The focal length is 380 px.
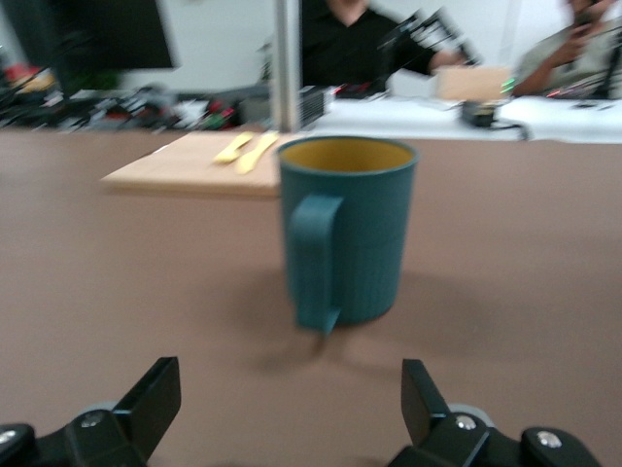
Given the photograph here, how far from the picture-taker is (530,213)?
0.376 meters

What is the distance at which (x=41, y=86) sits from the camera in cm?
92.6

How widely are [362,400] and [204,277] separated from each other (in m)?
0.150

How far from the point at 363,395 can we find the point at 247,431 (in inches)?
2.27

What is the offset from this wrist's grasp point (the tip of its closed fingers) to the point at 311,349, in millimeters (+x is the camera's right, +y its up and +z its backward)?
(9, -1, -48)

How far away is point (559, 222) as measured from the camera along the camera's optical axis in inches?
14.06

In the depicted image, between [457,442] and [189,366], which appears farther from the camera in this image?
[189,366]

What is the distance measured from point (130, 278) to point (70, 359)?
0.080 m

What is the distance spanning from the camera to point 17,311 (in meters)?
0.244

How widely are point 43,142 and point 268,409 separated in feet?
2.353

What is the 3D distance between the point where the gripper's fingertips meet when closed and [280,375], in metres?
0.035

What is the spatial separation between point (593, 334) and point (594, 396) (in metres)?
0.052

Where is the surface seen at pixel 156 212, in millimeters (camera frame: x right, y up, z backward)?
(-161, 26, -386)

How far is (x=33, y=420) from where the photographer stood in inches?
6.81

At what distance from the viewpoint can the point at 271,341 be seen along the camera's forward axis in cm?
21.9

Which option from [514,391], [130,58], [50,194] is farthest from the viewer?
[130,58]

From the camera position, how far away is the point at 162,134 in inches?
28.22

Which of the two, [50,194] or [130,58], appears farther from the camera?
[130,58]

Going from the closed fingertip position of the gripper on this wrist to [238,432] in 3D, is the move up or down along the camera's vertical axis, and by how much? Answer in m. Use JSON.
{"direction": "down", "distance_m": 0.025}

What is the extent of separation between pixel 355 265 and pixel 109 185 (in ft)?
1.172

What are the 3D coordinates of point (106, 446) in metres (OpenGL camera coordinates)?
(-0.050, -0.050, -0.089)

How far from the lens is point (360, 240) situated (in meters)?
0.201

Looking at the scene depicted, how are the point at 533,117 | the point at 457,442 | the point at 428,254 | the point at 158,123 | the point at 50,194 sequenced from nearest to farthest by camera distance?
1. the point at 457,442
2. the point at 428,254
3. the point at 50,194
4. the point at 158,123
5. the point at 533,117

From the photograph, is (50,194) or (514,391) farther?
(50,194)

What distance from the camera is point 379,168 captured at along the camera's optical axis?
24.6cm

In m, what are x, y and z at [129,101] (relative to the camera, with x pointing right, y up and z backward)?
(-0.396, 0.291, -0.803)

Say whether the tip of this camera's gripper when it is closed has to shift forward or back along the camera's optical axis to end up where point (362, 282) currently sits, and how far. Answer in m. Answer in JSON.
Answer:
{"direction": "forward", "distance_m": 0.052}
